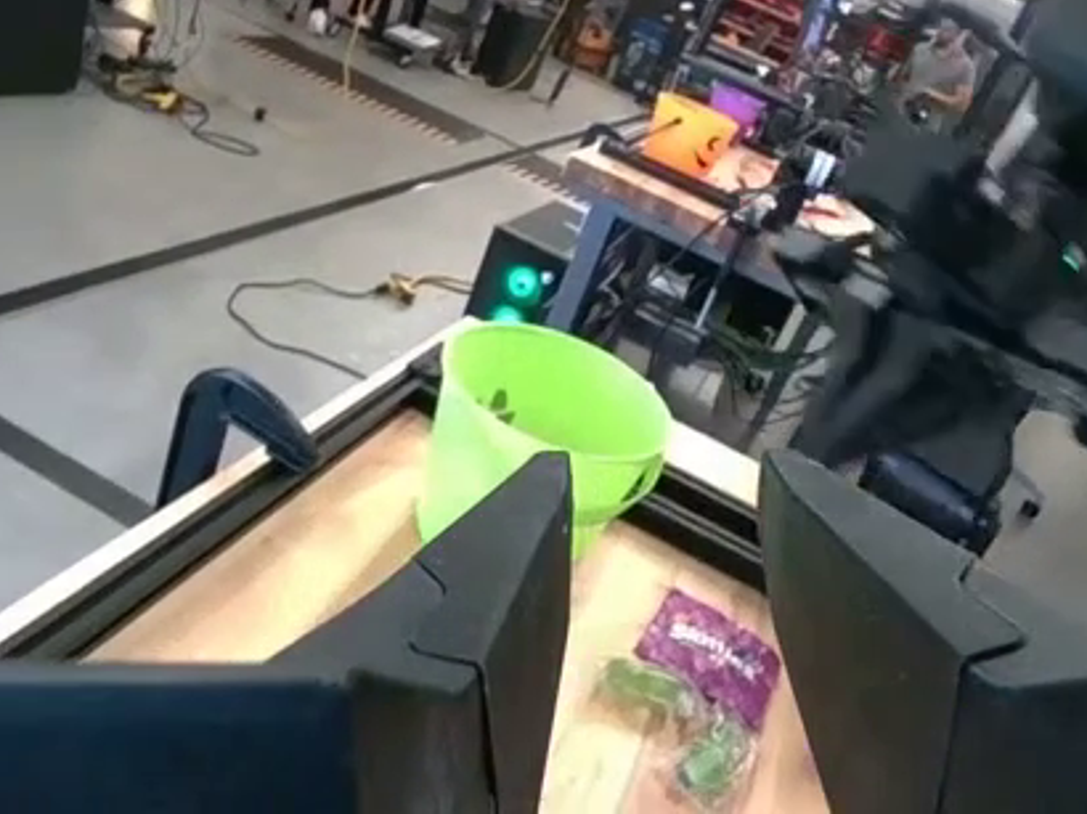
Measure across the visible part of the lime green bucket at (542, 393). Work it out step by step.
Real size ~ 13.1 cm
Opposite edges: (433, 425), (661, 463)
Size in the image = sqrt((661 - 433)**2 + (463 - 425)**2) = 231 px
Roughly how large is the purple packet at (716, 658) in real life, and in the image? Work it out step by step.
Real size ~ 8.2 cm
Opposite edges: (655, 618), (770, 693)
Size in the image = sqrt((770 - 655)**2 + (693 - 618)**2) = 137 px
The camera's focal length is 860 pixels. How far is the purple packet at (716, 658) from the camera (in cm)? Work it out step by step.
Depth = focal length * real size / size in the image = 860 * 8.2 / 137 = 51.5 cm
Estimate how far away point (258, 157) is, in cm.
345.5
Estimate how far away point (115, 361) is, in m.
1.98
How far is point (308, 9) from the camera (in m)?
5.33
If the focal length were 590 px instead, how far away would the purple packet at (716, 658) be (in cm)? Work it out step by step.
Depth = focal length * real size / size in the image = 590 * 8.2 / 137 = 35.3 cm
